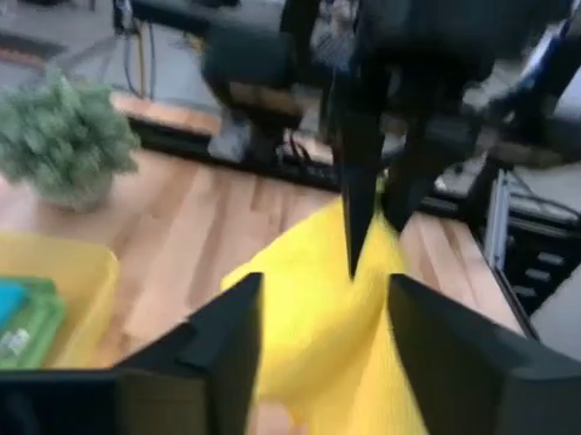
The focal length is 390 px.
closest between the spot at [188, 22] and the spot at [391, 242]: The spot at [391, 242]
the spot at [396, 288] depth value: 10 centimetres
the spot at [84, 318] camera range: 35 centimetres
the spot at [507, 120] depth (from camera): 18 centimetres
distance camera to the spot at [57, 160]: 37 centimetres
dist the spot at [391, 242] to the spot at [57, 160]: 34 centimetres
